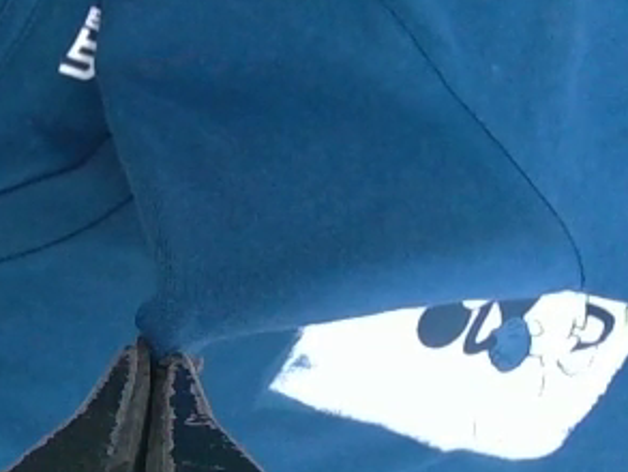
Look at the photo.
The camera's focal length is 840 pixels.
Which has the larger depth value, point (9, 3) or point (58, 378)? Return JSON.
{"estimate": "point (58, 378)"}

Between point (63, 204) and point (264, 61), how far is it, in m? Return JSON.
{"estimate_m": 0.078}

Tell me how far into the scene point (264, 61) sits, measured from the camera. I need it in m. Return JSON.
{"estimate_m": 0.233}

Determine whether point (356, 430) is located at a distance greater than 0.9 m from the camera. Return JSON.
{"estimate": false}

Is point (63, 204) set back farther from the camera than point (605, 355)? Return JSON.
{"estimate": false}

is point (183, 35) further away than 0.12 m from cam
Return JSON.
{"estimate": true}

